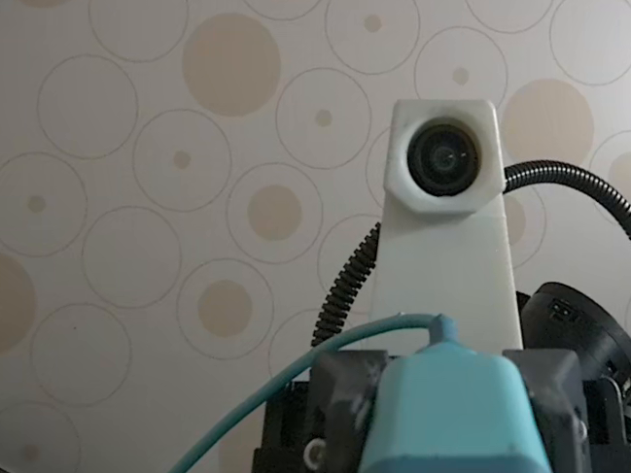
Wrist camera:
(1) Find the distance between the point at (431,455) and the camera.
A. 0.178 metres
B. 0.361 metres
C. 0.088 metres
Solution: C
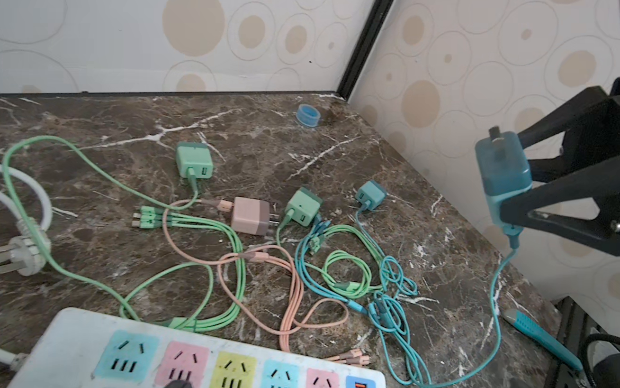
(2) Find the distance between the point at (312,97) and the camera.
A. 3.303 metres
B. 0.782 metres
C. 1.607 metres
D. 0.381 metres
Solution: B
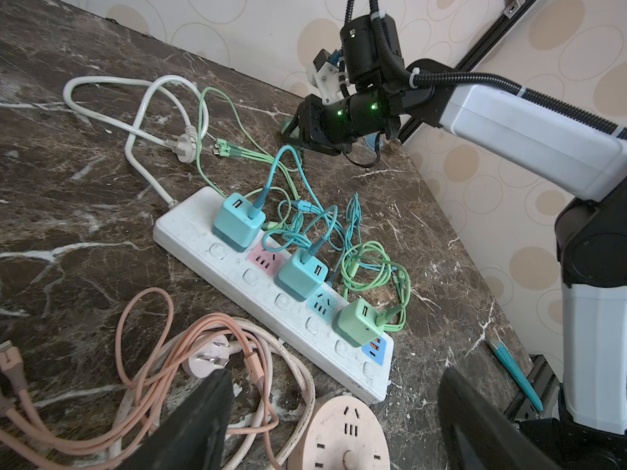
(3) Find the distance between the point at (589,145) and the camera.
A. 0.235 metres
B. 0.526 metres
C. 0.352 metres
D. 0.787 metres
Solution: A
